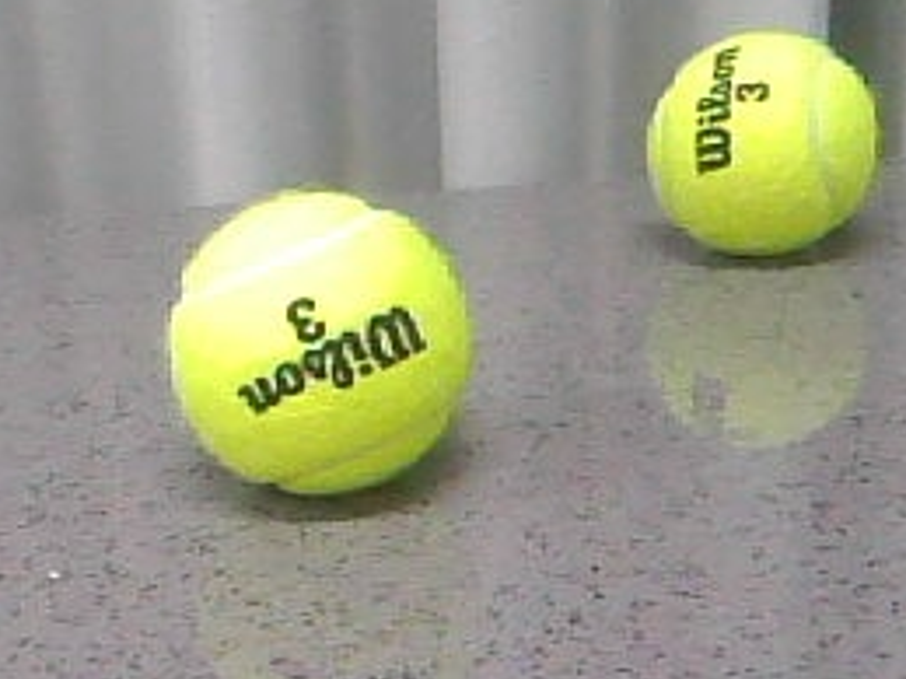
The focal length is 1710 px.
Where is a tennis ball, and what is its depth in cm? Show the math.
Location: (320, 334)
Edge pixels: (169, 341), (470, 341)
Size in pixels = 470 - 169 = 301 px
Physical size ~ 6.5 cm
Depth = focal length * physical size / size in pixels = 1710 * 6.5 / 301 = 36.9 cm
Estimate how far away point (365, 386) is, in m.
0.358
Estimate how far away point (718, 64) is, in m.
0.513
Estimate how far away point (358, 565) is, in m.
0.354
